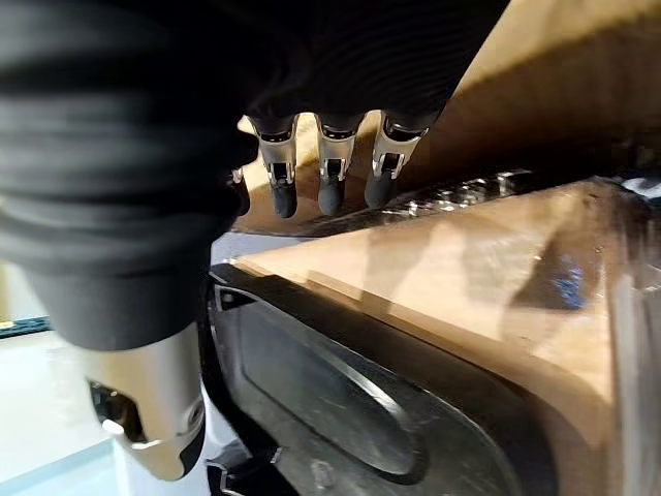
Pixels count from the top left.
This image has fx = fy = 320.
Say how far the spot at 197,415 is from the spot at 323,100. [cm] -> Roughly 8.9 centimeters in a straight line.
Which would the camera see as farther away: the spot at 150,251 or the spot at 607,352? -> That would be the spot at 607,352.
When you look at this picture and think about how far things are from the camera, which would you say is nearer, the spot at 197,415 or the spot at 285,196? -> The spot at 197,415 is nearer the lens.
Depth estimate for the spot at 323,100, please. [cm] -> 8.0 centimeters, roughly.
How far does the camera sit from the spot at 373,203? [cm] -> 16.7 centimeters, roughly.
